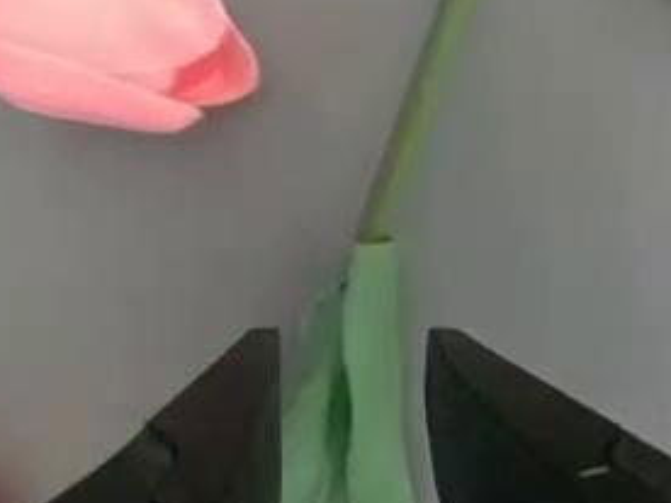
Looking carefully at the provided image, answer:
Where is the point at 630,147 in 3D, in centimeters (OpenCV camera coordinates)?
(4.8, -1.7, 13.0)

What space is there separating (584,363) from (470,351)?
0.049 m

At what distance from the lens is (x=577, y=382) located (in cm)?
14.0

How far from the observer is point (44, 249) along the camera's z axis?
0.504ft

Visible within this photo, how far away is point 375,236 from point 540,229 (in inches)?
1.10

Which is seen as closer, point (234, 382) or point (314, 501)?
point (234, 382)

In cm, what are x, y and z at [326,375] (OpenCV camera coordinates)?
(-0.2, 2.2, 14.3)

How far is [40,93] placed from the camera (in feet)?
0.396

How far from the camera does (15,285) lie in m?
0.156

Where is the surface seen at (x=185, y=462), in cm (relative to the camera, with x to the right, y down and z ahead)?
(-1.3, 1.8, 6.6)

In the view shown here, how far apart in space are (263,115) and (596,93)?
56mm

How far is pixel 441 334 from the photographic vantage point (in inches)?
4.15

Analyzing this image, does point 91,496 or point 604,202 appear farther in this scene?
point 604,202

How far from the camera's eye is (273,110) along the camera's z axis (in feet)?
0.455

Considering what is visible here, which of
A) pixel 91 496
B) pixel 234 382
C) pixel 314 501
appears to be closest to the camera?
pixel 91 496

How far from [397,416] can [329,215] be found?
0.125 ft

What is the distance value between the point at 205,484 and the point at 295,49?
0.090 metres

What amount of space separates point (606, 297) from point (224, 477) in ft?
0.297

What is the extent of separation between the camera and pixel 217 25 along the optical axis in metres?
0.121

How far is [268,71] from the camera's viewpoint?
137 millimetres

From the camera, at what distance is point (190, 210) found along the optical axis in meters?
0.146

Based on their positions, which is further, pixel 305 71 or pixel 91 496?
pixel 305 71

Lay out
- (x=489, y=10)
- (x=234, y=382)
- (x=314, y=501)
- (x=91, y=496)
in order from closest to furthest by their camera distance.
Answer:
(x=91, y=496) → (x=234, y=382) → (x=489, y=10) → (x=314, y=501)
